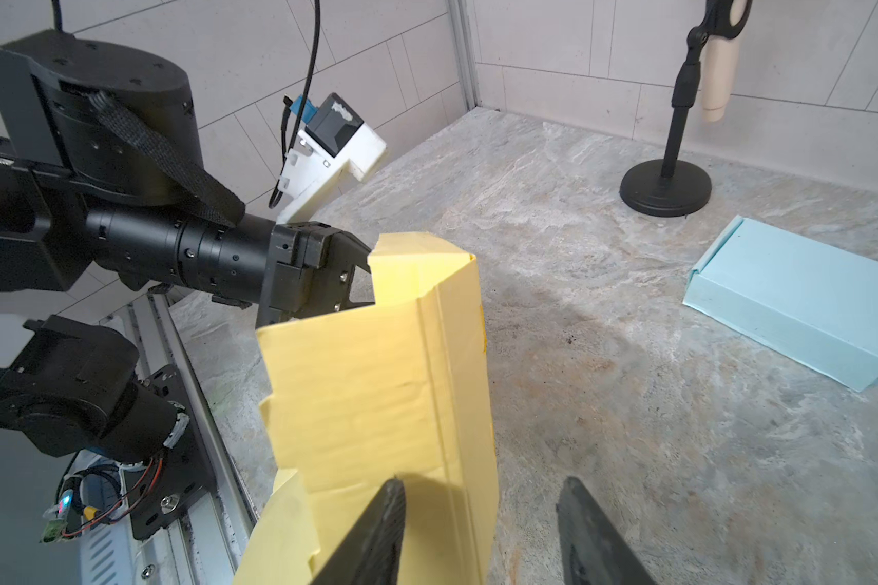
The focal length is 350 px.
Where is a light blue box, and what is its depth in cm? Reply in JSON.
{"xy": [823, 304], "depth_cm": 30.3}
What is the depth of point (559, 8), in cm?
59.6
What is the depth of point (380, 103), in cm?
72.3
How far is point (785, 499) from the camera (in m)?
0.26
